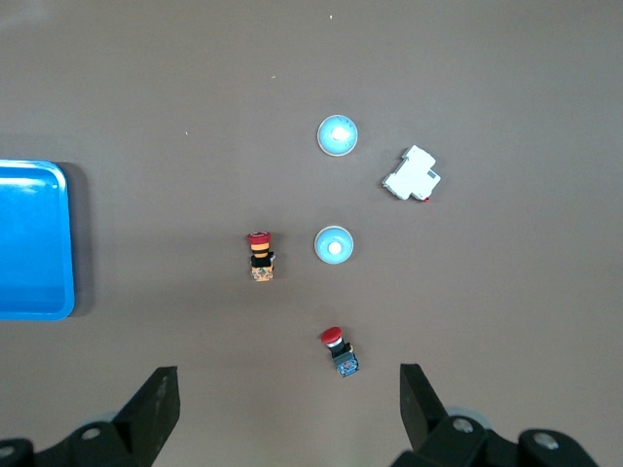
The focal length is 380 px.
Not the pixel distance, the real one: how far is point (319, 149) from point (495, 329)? My estimate is 43.4 cm.
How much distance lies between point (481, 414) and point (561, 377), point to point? They're about 15.6 cm apart.
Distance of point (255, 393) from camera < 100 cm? yes
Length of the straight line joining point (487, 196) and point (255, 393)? Somewhere around 52.7 cm.
